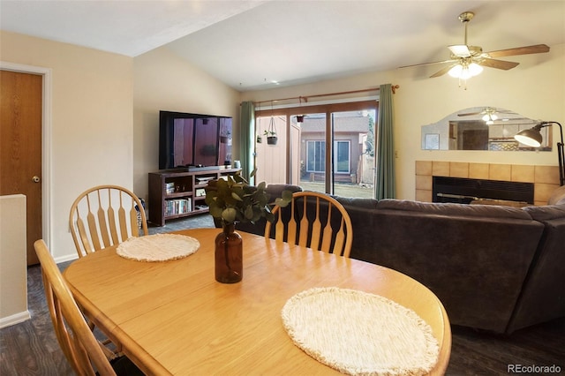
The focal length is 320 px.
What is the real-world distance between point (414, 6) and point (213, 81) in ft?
12.7

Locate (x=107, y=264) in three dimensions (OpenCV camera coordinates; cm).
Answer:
(-70, 31, 126)

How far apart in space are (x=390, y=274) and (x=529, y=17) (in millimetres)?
3756

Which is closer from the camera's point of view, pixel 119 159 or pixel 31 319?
pixel 31 319

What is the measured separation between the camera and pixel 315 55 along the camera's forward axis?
469cm

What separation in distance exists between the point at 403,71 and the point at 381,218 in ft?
11.7

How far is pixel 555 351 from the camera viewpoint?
6.19 feet

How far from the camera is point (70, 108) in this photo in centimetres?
327

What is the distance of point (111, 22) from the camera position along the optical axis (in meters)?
2.85

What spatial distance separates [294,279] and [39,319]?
6.93 feet

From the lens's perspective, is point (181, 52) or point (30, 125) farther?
point (181, 52)

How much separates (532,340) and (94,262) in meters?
2.54

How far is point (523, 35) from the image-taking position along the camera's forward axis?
12.1 feet

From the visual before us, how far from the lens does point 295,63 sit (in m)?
5.02

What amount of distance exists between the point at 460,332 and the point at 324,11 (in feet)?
11.2

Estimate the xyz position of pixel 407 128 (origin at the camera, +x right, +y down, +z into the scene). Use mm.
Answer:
(1926, -919, 4867)

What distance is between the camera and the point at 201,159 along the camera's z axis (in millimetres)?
5535

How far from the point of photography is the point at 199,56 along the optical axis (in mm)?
5301

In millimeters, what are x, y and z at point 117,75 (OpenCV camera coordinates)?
(-1882, -1286, 3607)

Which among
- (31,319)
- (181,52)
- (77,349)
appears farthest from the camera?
(181,52)

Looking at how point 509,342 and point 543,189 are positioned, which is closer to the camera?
point 509,342

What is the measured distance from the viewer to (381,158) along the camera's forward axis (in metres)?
4.90

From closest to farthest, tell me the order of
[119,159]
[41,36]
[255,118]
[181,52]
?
[41,36] → [119,159] → [181,52] → [255,118]
